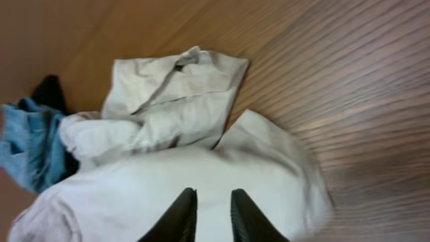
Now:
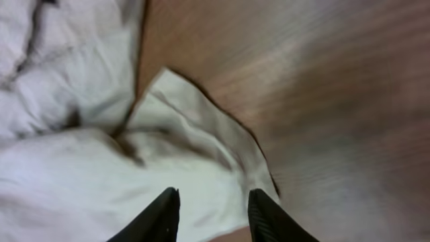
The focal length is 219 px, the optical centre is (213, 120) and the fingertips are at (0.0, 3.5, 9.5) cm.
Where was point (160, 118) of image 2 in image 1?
[239, 142]
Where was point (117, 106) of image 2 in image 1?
[209, 139]
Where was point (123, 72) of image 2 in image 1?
[219, 116]
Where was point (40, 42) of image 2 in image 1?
[162, 92]
